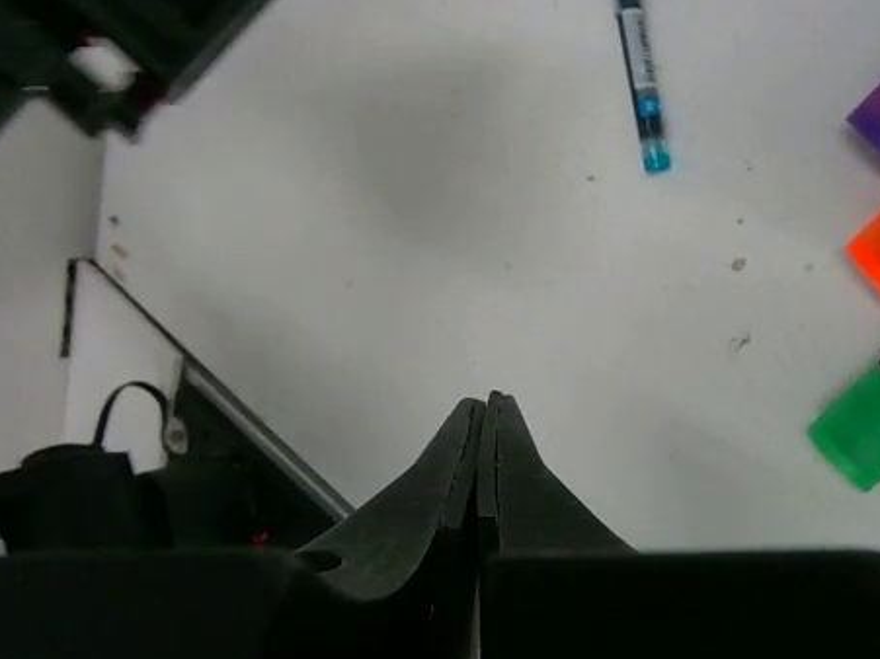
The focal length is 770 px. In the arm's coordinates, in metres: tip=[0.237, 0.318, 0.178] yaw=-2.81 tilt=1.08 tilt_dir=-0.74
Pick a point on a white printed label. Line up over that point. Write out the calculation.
White printed label: at (633, 16)
Spot straight below the gripper: (797, 371)
Offset right in the image ≈ -0.053 m
Offset up in the image ≈ 0.129 m
Image right, in the arm's axes = (cos(yaw), sin(yaw)) = (cos(-2.81), sin(-2.81)) = (-0.946, -0.326)
Image up, in the arm's axes = (-sin(yaw), cos(yaw)) = (0.326, -0.946)
Move = offset right · image right + offset up · image up = -0.053 · (-0.946, -0.326) + 0.129 · (0.326, -0.946) = (0.092, -0.105) m
Goal = tip + move = (0.237, 0.318) + (0.092, -0.105) = (0.329, 0.213) m
Length of the move = √(0.092² + (-0.105)²) = 0.140 m
Already lined up (within 0.02 m)? 0.140 ≥ 0.02, so no
